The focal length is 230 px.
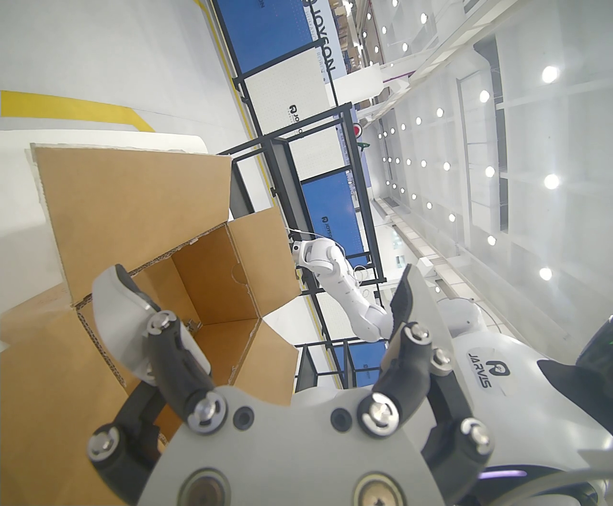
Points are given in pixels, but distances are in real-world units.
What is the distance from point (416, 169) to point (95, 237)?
6938 mm

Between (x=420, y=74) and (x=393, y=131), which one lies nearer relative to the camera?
(x=420, y=74)

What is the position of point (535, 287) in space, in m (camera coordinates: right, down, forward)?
(4.360, 0.545, 3.847)

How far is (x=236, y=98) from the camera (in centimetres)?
270.9

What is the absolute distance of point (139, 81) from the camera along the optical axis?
1313 mm

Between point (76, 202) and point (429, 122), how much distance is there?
20.943 feet

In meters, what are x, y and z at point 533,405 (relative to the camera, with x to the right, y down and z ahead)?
(0.350, 0.215, 0.298)

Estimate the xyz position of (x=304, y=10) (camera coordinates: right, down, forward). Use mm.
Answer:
(122, -2628, 2276)

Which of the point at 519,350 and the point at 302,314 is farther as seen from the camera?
the point at 302,314

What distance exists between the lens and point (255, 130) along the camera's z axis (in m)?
2.89

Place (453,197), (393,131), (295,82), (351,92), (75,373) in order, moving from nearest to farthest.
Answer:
(75,373)
(295,82)
(351,92)
(453,197)
(393,131)

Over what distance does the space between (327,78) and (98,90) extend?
7.677ft

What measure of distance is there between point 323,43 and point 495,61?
120.36 inches

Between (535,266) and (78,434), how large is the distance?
5.70m

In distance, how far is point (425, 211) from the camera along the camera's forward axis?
19.847 ft

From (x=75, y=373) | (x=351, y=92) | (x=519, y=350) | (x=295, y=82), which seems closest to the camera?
(x=75, y=373)

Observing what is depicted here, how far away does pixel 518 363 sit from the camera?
0.35 m

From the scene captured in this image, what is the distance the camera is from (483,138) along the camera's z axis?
3878 mm

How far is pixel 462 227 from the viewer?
5093mm

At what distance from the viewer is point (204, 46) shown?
7.178 feet

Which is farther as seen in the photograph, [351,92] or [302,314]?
[351,92]

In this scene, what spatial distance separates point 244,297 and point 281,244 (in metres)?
0.14

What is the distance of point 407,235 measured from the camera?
6119 millimetres
